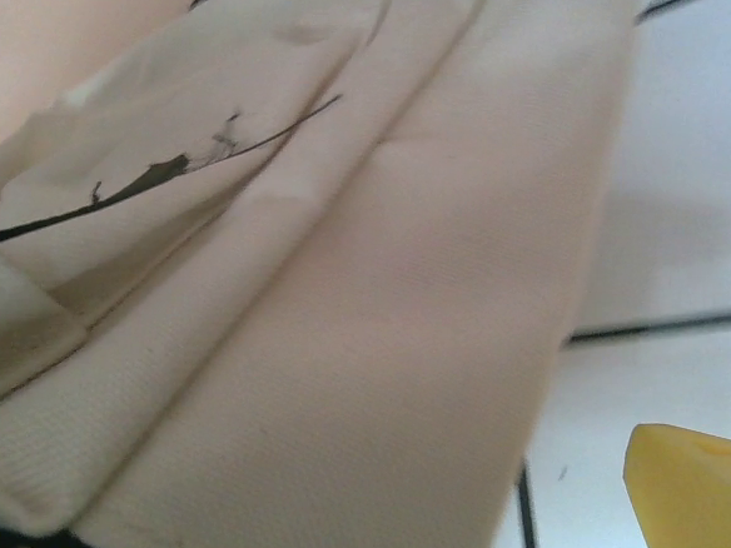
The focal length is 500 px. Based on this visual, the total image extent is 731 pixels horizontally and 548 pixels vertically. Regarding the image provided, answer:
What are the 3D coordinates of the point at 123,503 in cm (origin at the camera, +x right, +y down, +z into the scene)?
(-4.4, 4.2, 9.0)

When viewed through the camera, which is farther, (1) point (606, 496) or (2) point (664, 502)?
(1) point (606, 496)

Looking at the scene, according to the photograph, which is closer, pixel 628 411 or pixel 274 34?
pixel 628 411

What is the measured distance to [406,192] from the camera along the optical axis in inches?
7.35

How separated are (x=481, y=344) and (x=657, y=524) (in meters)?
0.08

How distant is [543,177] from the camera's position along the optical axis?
166mm

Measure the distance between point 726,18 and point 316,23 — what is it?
168mm

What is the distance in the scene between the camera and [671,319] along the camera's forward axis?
0.13 metres

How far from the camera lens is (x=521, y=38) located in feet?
0.60

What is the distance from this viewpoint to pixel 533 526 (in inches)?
5.42

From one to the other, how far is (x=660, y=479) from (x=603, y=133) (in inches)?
4.46

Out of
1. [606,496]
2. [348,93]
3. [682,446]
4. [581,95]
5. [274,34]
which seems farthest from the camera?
[274,34]

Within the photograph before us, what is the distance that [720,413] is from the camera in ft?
0.40

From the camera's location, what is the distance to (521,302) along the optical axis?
157 mm

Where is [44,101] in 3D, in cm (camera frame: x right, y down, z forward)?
(-25.4, -13.6, 39.0)

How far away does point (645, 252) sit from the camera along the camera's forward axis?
0.14 meters

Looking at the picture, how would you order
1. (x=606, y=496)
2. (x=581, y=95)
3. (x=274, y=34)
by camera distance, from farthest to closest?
(x=274, y=34) → (x=581, y=95) → (x=606, y=496)

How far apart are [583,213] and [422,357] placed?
6.9 centimetres

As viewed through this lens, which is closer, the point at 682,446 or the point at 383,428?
the point at 682,446

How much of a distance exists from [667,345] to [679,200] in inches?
1.63

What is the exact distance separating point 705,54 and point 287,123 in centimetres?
15.6

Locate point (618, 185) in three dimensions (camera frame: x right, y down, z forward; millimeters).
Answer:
(77, -27, 148)

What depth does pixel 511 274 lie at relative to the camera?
0.530 ft
